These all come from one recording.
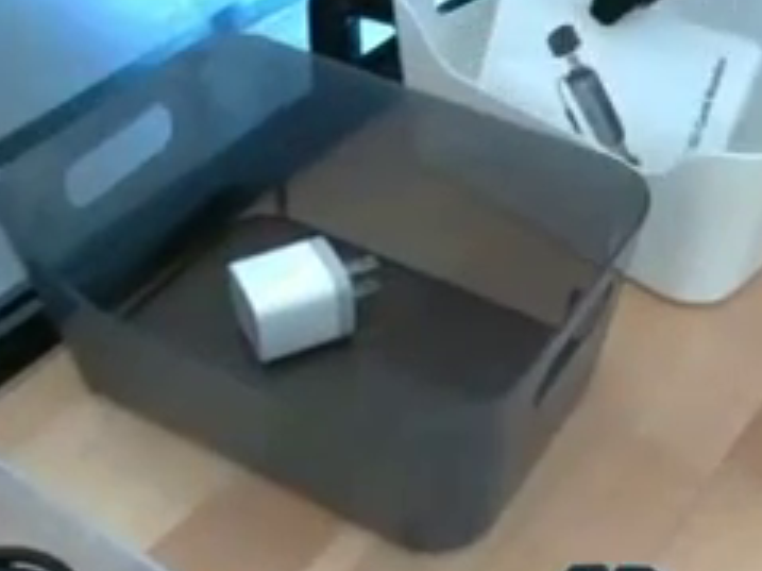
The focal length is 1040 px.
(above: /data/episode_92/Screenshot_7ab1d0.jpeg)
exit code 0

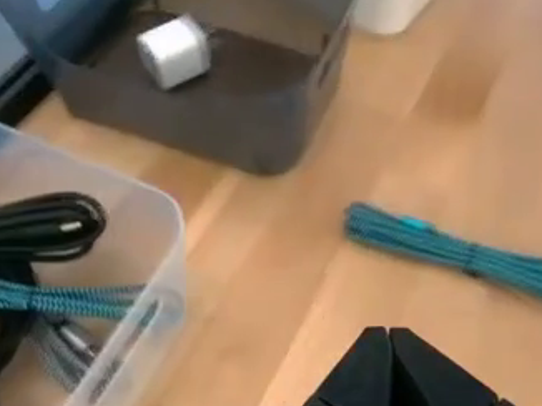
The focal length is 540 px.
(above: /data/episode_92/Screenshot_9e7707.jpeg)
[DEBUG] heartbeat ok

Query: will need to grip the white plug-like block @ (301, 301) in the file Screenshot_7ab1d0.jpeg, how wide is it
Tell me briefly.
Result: Approximately 47 millimeters.
